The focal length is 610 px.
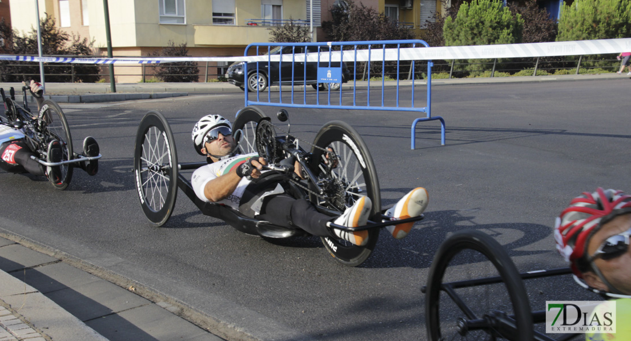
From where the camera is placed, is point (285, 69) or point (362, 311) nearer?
point (362, 311)

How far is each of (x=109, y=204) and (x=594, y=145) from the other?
6.84 metres

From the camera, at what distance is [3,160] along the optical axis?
264 inches

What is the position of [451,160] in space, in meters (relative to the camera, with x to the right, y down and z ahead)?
(1.83, -0.14, 8.13)

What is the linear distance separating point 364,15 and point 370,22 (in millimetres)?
511

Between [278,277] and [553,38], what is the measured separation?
3709 centimetres

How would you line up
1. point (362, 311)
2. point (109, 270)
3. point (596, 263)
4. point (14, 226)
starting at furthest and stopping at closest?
1. point (14, 226)
2. point (109, 270)
3. point (362, 311)
4. point (596, 263)

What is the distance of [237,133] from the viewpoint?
18.7 ft

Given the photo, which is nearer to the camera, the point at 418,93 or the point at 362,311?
the point at 362,311

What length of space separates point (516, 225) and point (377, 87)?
15.8m

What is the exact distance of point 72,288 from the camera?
3.98 meters

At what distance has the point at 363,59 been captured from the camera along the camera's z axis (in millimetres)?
9593

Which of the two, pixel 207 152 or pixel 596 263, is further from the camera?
pixel 207 152

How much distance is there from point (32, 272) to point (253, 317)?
6.04 feet

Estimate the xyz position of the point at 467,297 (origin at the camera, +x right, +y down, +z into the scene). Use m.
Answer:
(0.64, 0.53, 2.54)

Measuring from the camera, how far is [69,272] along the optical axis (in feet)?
14.0

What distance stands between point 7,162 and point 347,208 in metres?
4.72

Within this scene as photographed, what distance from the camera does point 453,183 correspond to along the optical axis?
21.9 feet

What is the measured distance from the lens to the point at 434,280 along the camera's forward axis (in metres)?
2.60

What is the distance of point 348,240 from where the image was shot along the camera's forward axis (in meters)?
3.59

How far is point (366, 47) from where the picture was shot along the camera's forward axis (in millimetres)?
26577

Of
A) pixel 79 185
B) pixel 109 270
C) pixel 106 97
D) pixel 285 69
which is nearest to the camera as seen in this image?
pixel 109 270

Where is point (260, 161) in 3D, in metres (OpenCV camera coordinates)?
(-0.37, -0.06, 4.05)
